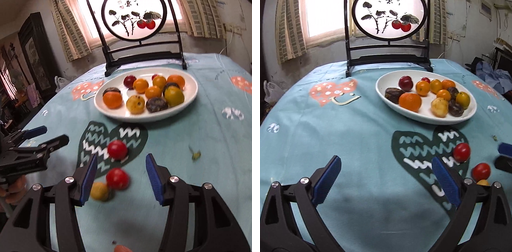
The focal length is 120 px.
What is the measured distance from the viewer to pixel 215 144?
142 mm

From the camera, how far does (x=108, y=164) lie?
0.181m

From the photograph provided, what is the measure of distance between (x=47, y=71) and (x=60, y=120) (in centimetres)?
143.5

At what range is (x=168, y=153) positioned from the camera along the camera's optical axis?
6.36 inches

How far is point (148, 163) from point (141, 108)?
5.43 inches

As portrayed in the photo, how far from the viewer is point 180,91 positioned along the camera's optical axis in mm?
198

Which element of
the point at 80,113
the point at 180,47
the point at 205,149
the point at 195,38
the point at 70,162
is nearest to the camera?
the point at 205,149

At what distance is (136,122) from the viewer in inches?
9.04

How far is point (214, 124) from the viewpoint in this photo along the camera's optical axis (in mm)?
165

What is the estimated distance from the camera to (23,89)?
1644mm

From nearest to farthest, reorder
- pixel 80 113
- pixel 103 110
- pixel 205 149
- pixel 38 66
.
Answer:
1. pixel 205 149
2. pixel 103 110
3. pixel 80 113
4. pixel 38 66

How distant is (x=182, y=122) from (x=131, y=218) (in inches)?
6.81

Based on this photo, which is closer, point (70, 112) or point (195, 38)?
point (70, 112)

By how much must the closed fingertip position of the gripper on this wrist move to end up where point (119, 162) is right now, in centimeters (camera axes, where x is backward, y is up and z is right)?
(-5.1, -1.9, -0.7)

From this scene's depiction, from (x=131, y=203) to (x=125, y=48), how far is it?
0.554 m

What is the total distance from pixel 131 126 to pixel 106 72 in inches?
15.18

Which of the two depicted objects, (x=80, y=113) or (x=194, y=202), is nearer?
(x=194, y=202)

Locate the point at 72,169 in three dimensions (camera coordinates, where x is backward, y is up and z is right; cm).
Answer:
(-18.7, -7.8, -9.5)

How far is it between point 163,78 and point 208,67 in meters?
0.246

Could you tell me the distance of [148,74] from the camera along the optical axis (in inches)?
14.04

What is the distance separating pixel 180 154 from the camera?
15.4 centimetres

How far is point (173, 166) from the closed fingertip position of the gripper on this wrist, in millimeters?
71

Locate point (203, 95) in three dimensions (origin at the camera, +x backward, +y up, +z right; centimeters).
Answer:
(-22.4, 7.0, 17.9)

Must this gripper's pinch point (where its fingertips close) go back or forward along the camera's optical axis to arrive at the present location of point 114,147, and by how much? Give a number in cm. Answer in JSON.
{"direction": "forward", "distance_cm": 4.2}

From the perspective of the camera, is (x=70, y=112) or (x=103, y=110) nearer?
(x=103, y=110)

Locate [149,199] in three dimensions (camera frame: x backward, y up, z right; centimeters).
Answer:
(-12.3, -8.9, 3.0)

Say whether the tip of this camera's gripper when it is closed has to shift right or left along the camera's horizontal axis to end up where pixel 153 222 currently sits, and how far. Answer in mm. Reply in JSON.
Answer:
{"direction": "right", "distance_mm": 35}
